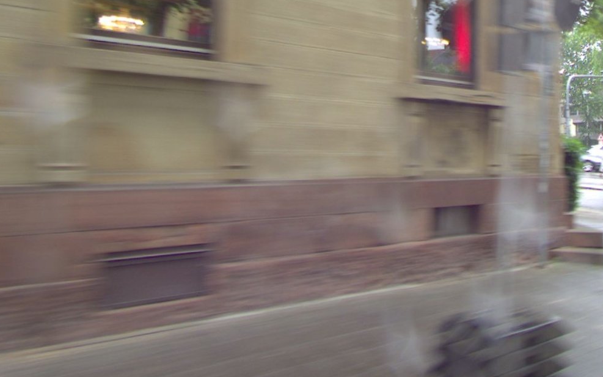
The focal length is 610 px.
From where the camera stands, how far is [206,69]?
4.57 metres

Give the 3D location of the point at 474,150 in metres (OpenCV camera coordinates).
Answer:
(1.85, -0.39, 6.31)

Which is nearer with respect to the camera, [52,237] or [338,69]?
[52,237]

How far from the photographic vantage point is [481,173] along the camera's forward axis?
6316 millimetres

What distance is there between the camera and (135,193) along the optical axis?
4.43 m

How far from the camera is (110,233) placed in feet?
14.3

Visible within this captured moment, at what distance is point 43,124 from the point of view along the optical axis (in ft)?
13.8

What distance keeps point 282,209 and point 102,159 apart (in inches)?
55.3

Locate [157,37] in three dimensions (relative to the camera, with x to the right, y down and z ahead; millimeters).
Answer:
(-1064, -1091, 4671)

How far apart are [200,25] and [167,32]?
0.37 m

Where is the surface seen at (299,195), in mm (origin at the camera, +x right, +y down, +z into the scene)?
(-8, 57, 5100)

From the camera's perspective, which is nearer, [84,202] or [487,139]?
[84,202]

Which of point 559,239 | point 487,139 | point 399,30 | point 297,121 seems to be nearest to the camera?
point 297,121

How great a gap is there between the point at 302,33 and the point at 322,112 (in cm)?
66

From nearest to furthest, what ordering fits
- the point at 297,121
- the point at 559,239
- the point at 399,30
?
1. the point at 297,121
2. the point at 559,239
3. the point at 399,30

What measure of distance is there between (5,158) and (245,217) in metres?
1.67

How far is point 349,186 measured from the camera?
17.6 ft

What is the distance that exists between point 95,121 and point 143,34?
0.77 m

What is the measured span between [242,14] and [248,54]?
31 cm

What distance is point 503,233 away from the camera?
642 centimetres

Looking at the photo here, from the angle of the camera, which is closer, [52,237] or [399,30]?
[52,237]

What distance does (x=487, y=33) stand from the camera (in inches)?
250

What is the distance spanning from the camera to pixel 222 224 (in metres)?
4.77
